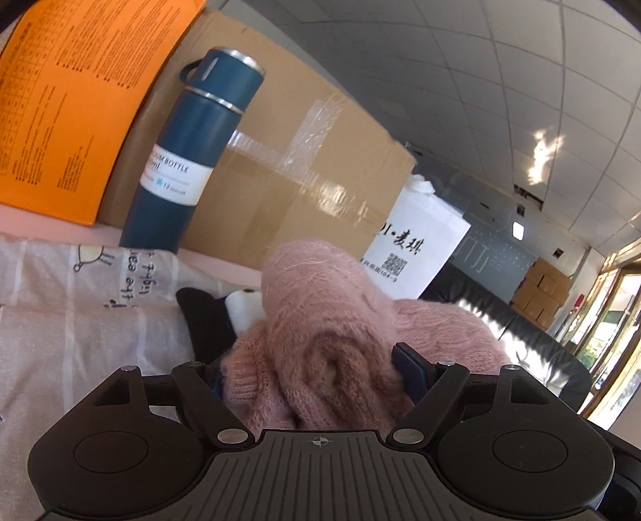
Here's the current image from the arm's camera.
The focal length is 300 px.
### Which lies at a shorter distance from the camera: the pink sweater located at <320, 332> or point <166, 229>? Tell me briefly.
The pink sweater located at <320, 332> is nearer the lens.

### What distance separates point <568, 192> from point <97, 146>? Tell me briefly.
Estimated: 14 ft.

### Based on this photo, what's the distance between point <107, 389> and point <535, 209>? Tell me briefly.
18 ft

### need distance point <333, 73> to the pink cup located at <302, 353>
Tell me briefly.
There isn't a pink cup in this view.

